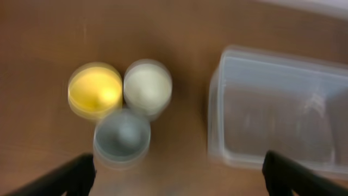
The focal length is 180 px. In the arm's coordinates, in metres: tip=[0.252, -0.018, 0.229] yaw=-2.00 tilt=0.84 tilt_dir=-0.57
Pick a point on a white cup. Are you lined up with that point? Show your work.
White cup: at (148, 87)
Where the gripper would land if it went straight down: (152, 165)
Error right in the image ≈ -0.018 m
Error up in the image ≈ 0.121 m
Image right, in the arm's axes = (cos(yaw), sin(yaw)) = (cos(-2.00), sin(-2.00)) = (-0.416, -0.909)
Image up, in the arm's axes = (-sin(yaw), cos(yaw)) = (0.909, -0.416)
Move = error right * image right + error up * image up = -0.018 * (-0.416, -0.909) + 0.121 * (0.909, -0.416) = (0.117, -0.034) m
New position = tip + move = (0.252, -0.018) + (0.117, -0.034) = (0.369, -0.052) m
Length of the move = sqrt(0.117^2 + (-0.034)^2) = 0.122 m
Lined up (within 0.02 m)? 0.122 >= 0.02, so no
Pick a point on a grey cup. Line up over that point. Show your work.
Grey cup: at (122, 138)
Where the gripper would land if it went straight down: (152, 165)
Error right in the image ≈ -0.057 m
Error up in the image ≈ 0.046 m
Image right, in the arm's axes = (cos(yaw), sin(yaw)) = (cos(-2.00), sin(-2.00)) = (-0.416, -0.909)
Image up, in the arm's axes = (-sin(yaw), cos(yaw)) = (0.909, -0.416)
Move = error right * image right + error up * image up = -0.057 * (-0.416, -0.909) + 0.046 * (0.909, -0.416) = (0.066, 0.033) m
New position = tip + move = (0.252, -0.018) + (0.066, 0.033) = (0.318, 0.015) m
Length of the move = sqrt(0.066^2 + 0.033^2) = 0.074 m
Lined up before moving (within 0.02 m)? 0.074 >= 0.02, so no
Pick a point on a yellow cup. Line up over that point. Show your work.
Yellow cup: at (96, 90)
Where the gripper would land if it went straight down: (152, 165)
Error right in the image ≈ -0.113 m
Error up in the image ≈ 0.126 m
Image right, in the arm's axes = (cos(yaw), sin(yaw)) = (cos(-2.00), sin(-2.00)) = (-0.416, -0.909)
Image up, in the arm's axes = (-sin(yaw), cos(yaw)) = (0.909, -0.416)
Move = error right * image right + error up * image up = -0.113 * (-0.416, -0.909) + 0.126 * (0.909, -0.416) = (0.162, 0.050) m
New position = tip + move = (0.252, -0.018) + (0.162, 0.050) = (0.414, 0.032) m
Length of the move = sqrt(0.162^2 + 0.050^2) = 0.170 m
Lined up before moving (within 0.02 m)? 0.170 >= 0.02, so no
